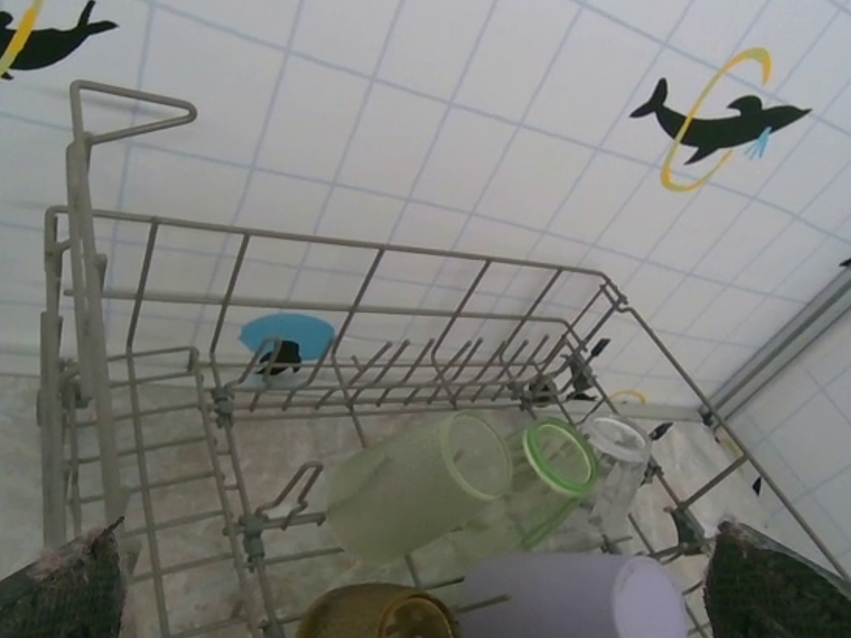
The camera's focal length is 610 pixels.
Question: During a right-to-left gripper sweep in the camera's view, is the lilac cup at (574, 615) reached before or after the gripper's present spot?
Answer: before

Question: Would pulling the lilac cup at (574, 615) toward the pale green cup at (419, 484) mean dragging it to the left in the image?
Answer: yes

